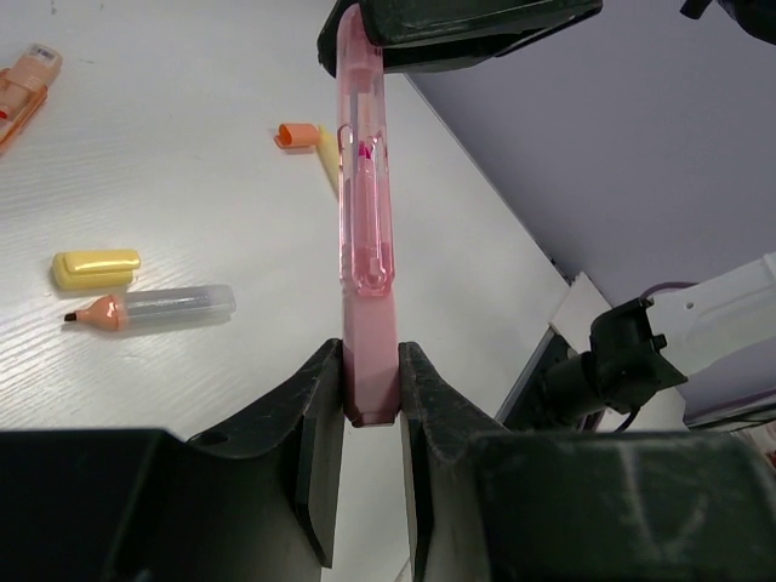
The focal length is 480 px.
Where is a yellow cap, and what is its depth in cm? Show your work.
Pixel: (95, 267)
Endpoints: (95, 251), (96, 289)
Apparent size = √((96 - 95)² + (289 - 251)²) = 38 px
Actual size ≈ 2.3 cm
Depth = focal length · actual size / apparent size = 480 · 2.3 / 38 = 29.1 cm
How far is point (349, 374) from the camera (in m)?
0.112
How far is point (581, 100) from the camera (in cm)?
66.6
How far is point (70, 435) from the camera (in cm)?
3.5
